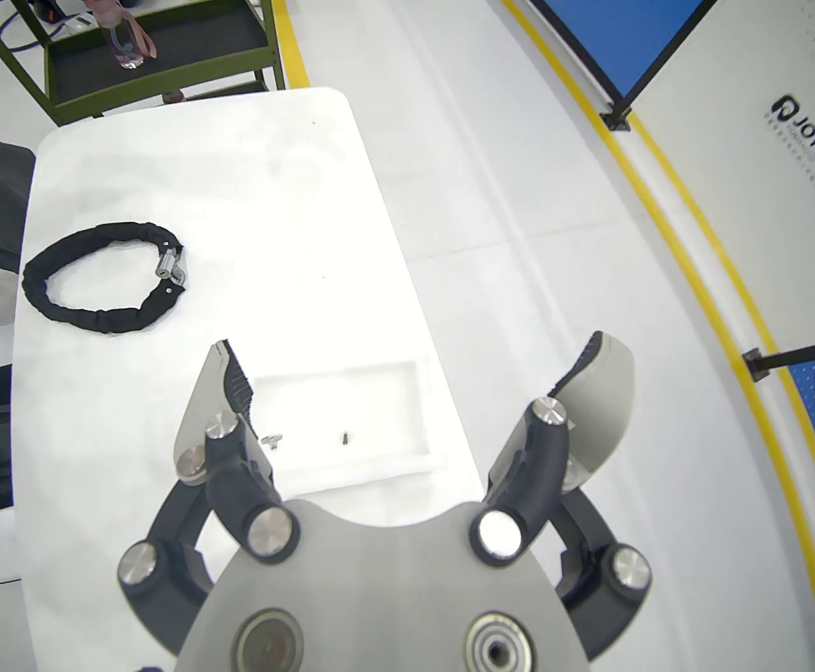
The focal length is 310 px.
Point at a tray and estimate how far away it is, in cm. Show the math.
Position in the image: (382, 408)
Edges: (282, 436), (424, 412)
Size in the image = √((424 - 282)² + (436 - 412)²) = 144 px
True size ≈ 19.0 cm
Distance from the camera = focal length · true size / size in the image = 310 · 19.0 / 144 = 40.9 cm
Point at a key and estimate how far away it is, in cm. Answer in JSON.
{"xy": [274, 441], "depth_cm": 39.1}
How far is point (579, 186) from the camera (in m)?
1.489
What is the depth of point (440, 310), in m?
1.173
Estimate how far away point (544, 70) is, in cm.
178.0
